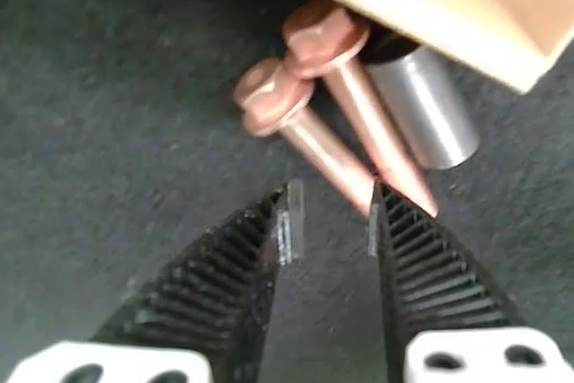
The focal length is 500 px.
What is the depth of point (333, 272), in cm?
15.2
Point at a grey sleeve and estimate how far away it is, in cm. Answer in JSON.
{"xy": [424, 109], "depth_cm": 11.3}
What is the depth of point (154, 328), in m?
0.083
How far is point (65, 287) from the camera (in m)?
0.166
